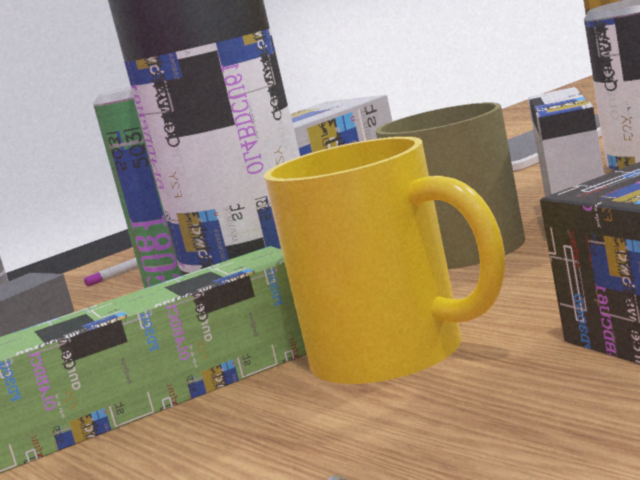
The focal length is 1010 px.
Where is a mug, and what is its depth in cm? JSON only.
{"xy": [377, 258], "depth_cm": 41.6}
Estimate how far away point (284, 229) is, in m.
0.431
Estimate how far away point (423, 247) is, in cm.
42.6
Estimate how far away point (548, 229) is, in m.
0.411
